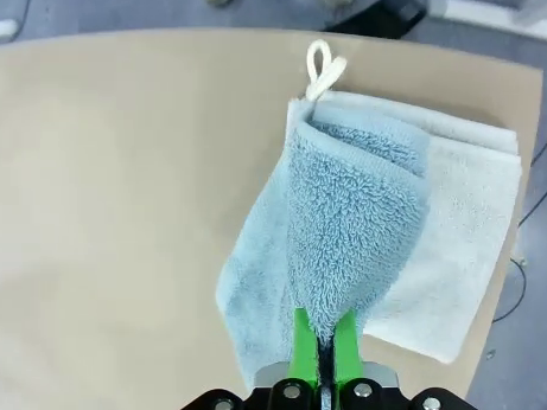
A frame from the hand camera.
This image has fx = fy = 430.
the spot at (x=252, y=43) depth from viewpoint (cm): 32.9
the blue towel at pixel (x=330, y=237) depth from viewpoint (cm): 13.2
the folded cream-white towel at pixel (x=460, y=237) depth from viewpoint (cm): 29.4
the spot at (x=70, y=162) depth from viewpoint (cm): 39.6
the spot at (x=266, y=87) depth from viewpoint (cm): 33.4
the spot at (x=258, y=190) depth from viewpoint (cm): 35.5
nearer to lens (the spot at (x=248, y=127) / the spot at (x=366, y=258)): spot at (x=366, y=258)
the spot at (x=88, y=302) camera distance (cm): 43.4
